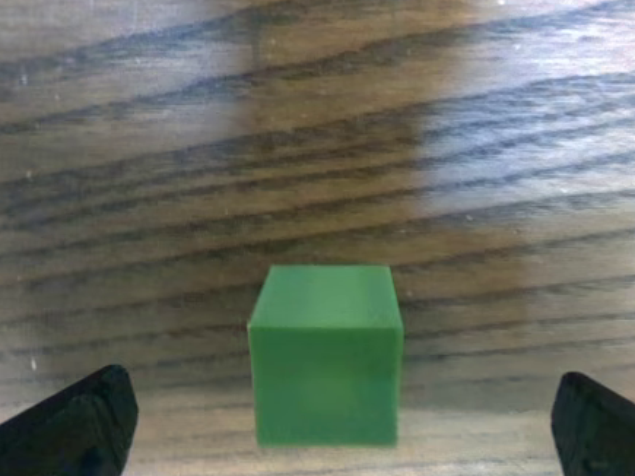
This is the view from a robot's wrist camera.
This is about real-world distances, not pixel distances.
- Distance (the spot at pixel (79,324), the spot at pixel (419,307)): 0.08 metres
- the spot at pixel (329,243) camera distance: 0.10 metres
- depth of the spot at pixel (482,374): 0.11 metres
